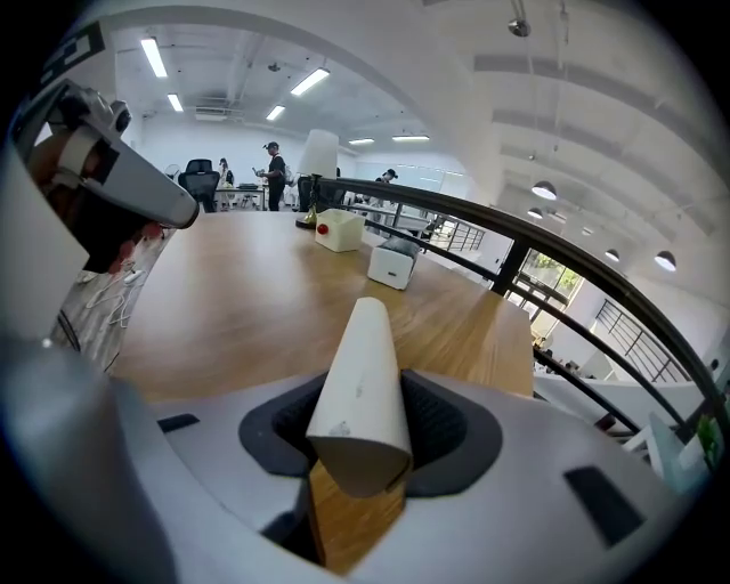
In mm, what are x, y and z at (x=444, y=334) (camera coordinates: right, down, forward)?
(126, 78, 260)

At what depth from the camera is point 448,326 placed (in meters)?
0.283

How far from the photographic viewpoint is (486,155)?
3.160 meters

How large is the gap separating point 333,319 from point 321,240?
13.13 inches

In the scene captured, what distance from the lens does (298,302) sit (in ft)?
0.826

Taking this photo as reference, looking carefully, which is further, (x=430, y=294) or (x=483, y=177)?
(x=483, y=177)

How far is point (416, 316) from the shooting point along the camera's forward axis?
0.951ft

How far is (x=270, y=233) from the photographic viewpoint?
0.517 metres

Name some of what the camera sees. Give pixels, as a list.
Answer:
- tube (361, 382)

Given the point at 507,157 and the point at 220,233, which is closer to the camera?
the point at 220,233

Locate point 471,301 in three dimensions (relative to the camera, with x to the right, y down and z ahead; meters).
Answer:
(0.265, 0.038, 0.394)

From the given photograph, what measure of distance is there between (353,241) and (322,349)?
0.378 metres

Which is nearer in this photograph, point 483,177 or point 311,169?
point 311,169

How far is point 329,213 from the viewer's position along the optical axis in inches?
19.62

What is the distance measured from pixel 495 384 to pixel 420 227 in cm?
347.0

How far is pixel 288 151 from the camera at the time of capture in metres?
4.392

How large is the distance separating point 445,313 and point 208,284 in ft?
1.424

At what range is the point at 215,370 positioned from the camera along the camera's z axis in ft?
0.415
